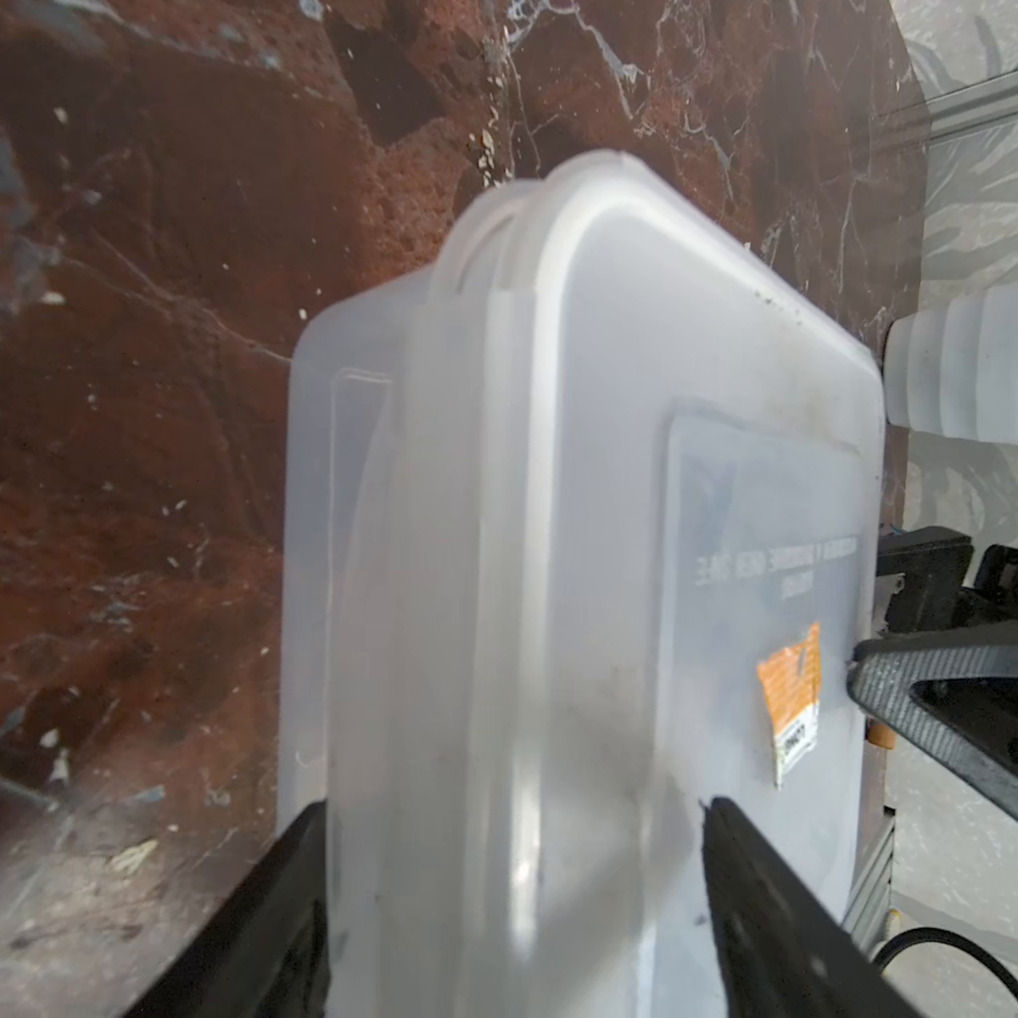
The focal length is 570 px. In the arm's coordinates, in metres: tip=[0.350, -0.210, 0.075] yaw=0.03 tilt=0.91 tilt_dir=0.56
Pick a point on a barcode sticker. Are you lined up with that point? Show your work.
Barcode sticker: at (791, 673)
Where the gripper would land if it went straight down: (525, 829)
Offset right in the image: about 0.075 m
Offset up in the image: about 0.010 m
Image right, in the arm's axes = (cos(yaw), sin(yaw)) = (cos(0.03), sin(0.03)) = (1.000, 0.030)
Image up, in the arm's axes = (-sin(yaw), cos(yaw)) = (-0.030, 1.000)
Move = offset right * image right + offset up * image up = 0.075 * (1.000, 0.030) + 0.010 * (-0.030, 1.000) = (0.075, 0.012) m
Goal = tip + move = (0.350, -0.210) + (0.075, 0.012) = (0.425, -0.198) m
Length of the move = sqrt(0.075^2 + 0.012^2) = 0.076 m
Lined up (within 0.02 m)? 0.076 >= 0.02, so no
